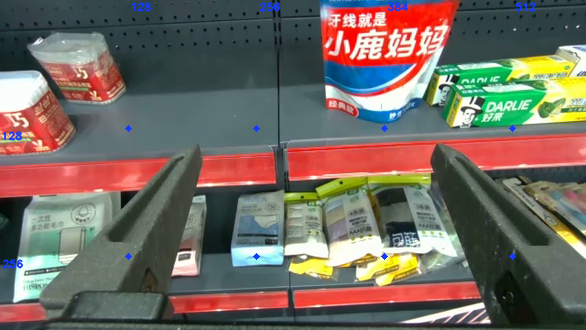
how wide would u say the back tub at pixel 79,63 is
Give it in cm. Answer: To grasp the back tub at pixel 79,63, the gripper must open about 9.1 centimeters.
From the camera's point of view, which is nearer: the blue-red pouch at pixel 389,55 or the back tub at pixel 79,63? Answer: Looking at the blue-red pouch at pixel 389,55 and the back tub at pixel 79,63, what sits nearer the lens is the blue-red pouch.
